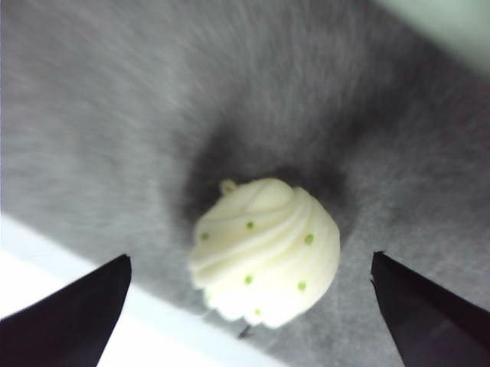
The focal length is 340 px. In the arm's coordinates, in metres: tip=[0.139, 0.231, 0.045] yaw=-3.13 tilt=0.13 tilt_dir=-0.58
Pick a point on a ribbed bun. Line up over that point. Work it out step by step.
Ribbed bun: pixel (264, 251)
Going straight down, the gripper lands at: (253, 265)
Gap right in the image: about 0.003 m
Gap up in the image: about 0.007 m
Image right, in the arm's axes = (cos(yaw), sin(yaw)) = (cos(-3.13), sin(-3.13)) = (-1.000, -0.012)
Image up, in the arm's axes = (-sin(yaw), cos(yaw)) = (0.012, -1.000)
Move = gap right * image right + gap up * image up = 0.003 * (-1.000, -0.012) + 0.007 * (0.012, -1.000) = (-0.003, -0.007) m
Goal = tip + move = (0.139, 0.231) + (-0.003, -0.007) = (0.136, 0.224) m
Distance to move = sqrt((-0.003)^2 + (-0.007)^2) = 0.008 m
Already lined up (within 0.02 m)? 0.008 < 0.02, so yes
